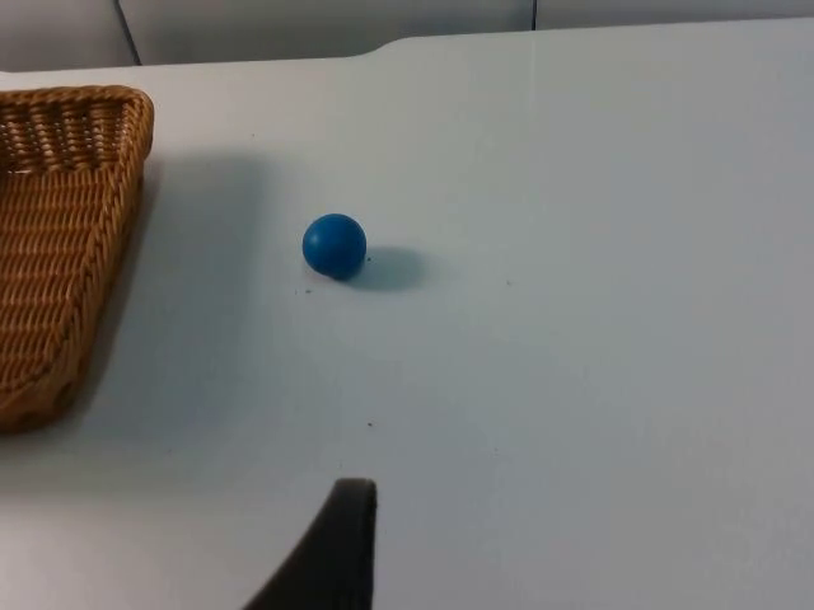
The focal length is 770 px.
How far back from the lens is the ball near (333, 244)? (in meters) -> 0.506 meters.
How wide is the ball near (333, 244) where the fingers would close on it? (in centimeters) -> 4.4 centimeters.
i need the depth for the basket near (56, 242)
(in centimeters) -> 56.9 centimeters.
